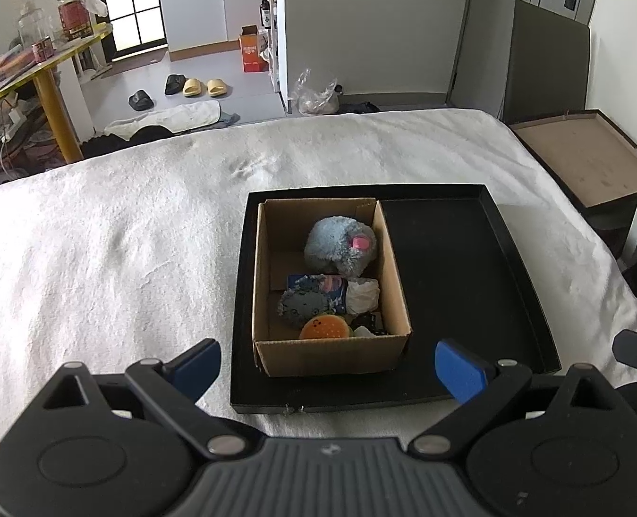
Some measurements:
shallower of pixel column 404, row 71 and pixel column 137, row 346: pixel column 137, row 346
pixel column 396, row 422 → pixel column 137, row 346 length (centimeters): 34
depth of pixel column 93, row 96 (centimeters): 199
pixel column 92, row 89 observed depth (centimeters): 207
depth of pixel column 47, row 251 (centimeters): 52
